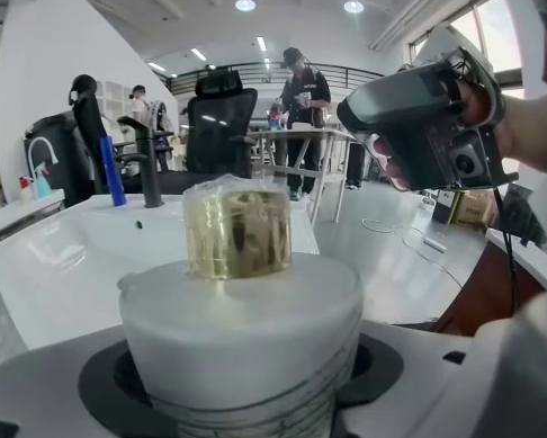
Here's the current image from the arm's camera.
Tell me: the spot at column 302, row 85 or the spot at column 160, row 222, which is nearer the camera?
spot at column 160, row 222
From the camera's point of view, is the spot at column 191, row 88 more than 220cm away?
yes
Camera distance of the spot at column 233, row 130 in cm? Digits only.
101
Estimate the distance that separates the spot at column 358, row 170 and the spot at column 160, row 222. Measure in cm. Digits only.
352
